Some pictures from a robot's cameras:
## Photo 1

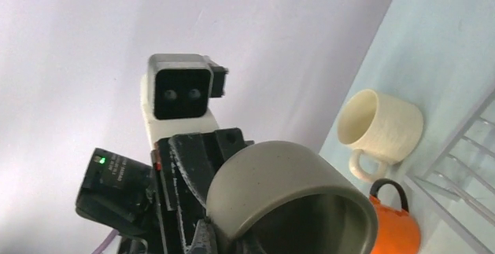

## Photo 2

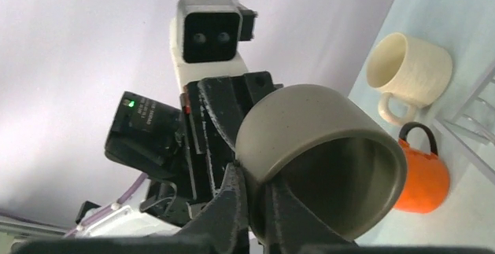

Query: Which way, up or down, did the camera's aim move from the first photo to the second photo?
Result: down
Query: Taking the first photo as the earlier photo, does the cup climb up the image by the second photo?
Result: yes
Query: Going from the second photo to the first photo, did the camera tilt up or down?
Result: up
